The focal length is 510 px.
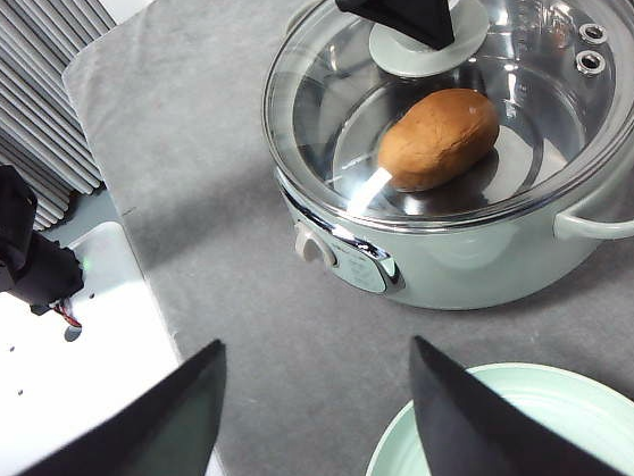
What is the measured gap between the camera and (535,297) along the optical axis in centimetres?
38.1

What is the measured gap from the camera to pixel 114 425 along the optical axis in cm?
8.4

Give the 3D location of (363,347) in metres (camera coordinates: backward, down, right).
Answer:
(-0.403, 0.085, 0.036)

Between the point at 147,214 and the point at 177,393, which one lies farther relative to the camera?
the point at 147,214

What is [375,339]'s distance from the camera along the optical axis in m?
0.403

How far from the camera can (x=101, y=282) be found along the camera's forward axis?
0.516 m

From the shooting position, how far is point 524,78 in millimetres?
393

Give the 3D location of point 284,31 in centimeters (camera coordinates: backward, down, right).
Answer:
(-61.7, -24.9, -3.9)

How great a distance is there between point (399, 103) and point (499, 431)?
391 mm

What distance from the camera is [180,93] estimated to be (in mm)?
621

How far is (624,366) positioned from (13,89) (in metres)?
1.476

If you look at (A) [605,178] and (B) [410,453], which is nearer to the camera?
(A) [605,178]

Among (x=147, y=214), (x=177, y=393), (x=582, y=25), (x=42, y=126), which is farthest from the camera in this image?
(x=42, y=126)

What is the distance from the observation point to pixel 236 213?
506 mm

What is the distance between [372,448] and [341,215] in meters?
0.174

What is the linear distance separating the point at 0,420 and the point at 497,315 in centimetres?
44.7

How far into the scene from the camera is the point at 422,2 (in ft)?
0.914

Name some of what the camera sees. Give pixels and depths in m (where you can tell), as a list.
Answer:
- grey table (203,165): 0.552 m
- glass lid (460,85)
- potato (439,136): 0.352 m
